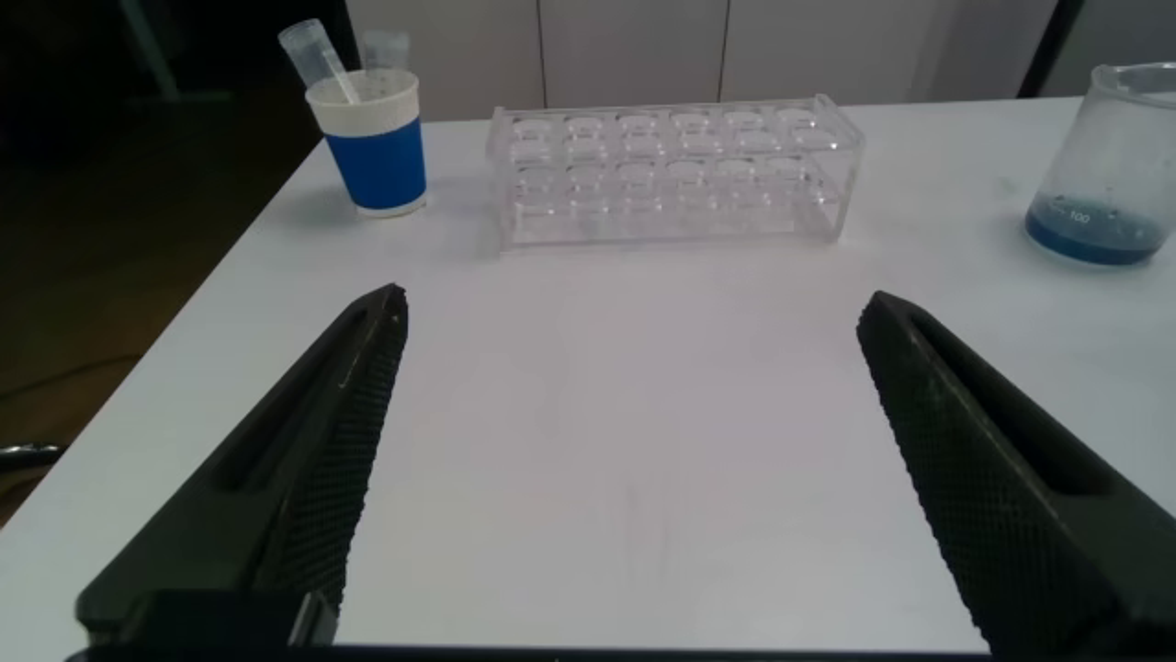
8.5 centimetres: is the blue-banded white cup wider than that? nope
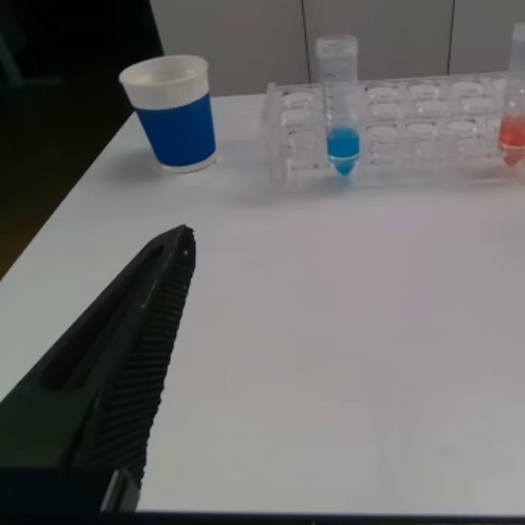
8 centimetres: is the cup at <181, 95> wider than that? nope
